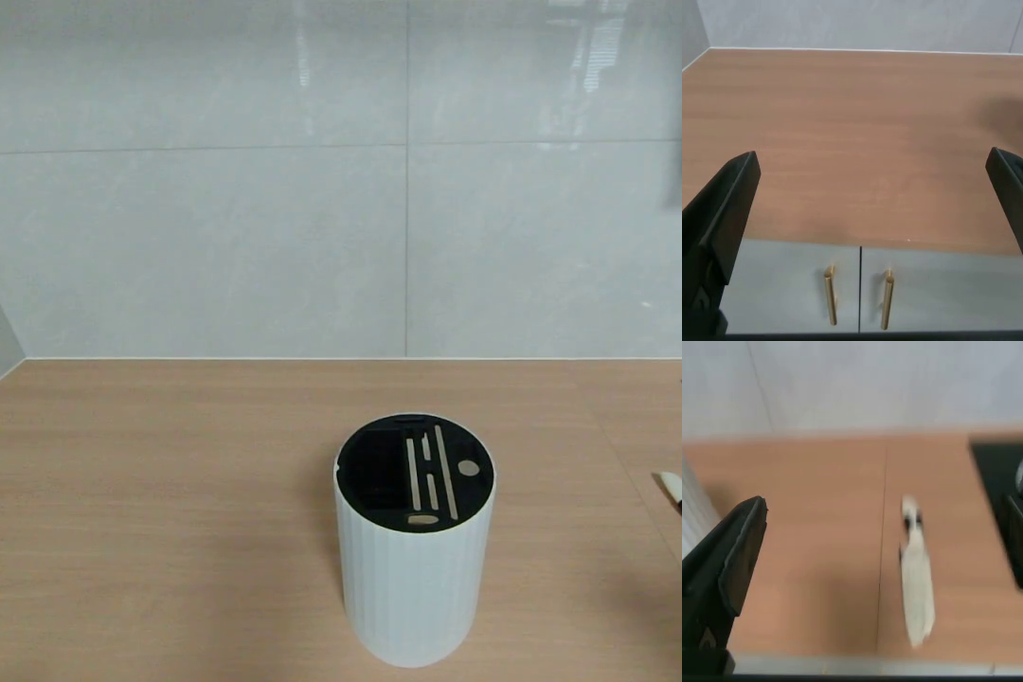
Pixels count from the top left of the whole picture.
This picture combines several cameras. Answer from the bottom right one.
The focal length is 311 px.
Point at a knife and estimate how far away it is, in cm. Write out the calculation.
Position in the image: (915, 577)
Edges: (901, 572), (930, 570)
Size in pixels = sqrt((930 - 901)^2 + (572 - 570)^2) = 29 px
Physical size ≈ 4.3 cm
Depth = focal length * physical size / size in pixels = 311 * 4.3 / 29 = 46.1 cm
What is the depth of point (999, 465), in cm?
65.9
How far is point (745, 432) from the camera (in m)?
0.863
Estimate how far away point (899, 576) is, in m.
0.470
